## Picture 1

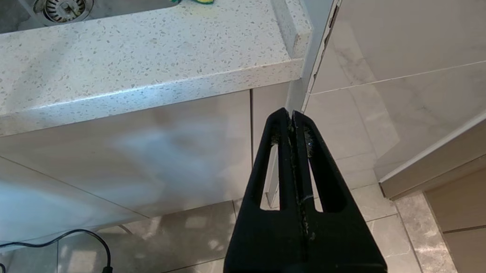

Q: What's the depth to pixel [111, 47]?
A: 31 cm.
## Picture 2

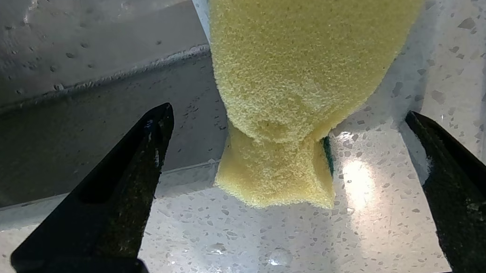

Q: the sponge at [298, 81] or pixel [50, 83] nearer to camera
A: The sponge at [298, 81].
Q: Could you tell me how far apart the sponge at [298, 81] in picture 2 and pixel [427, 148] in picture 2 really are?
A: 5 cm.
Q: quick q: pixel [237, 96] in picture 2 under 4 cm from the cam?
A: No.
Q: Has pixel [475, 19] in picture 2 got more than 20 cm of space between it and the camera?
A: No.
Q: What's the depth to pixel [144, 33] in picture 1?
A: 31 cm.
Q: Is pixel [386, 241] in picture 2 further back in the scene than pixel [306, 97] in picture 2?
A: Yes.
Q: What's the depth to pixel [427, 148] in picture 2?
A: 9 cm.
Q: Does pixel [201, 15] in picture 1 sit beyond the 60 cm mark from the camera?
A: No.
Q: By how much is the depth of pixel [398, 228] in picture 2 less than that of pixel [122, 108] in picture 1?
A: 17 cm.
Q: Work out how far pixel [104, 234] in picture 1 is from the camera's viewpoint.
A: 96 cm.
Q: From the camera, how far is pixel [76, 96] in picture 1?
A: 29 cm.
